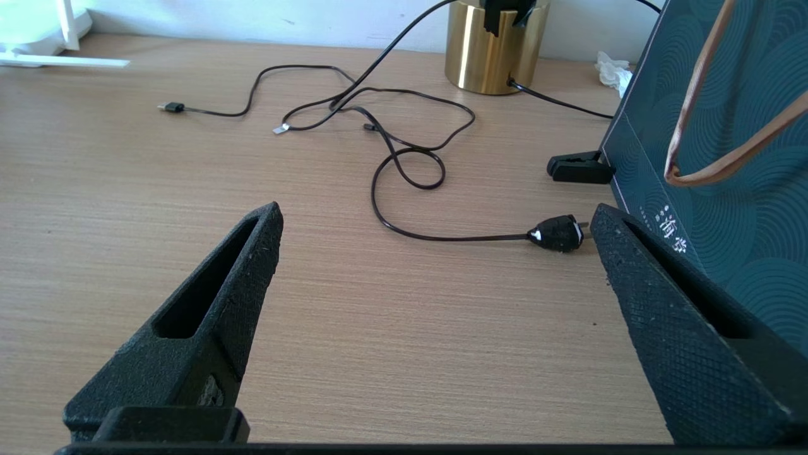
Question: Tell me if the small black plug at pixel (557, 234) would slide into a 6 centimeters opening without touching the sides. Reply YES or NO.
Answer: YES

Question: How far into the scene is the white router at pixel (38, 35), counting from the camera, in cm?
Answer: 51.3 centimeters

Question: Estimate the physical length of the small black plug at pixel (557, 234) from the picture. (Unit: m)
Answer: 0.045 meters

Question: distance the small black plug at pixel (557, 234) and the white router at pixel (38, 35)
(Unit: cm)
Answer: 67.1 centimeters

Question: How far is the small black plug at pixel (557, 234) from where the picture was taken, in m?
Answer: 0.341 meters

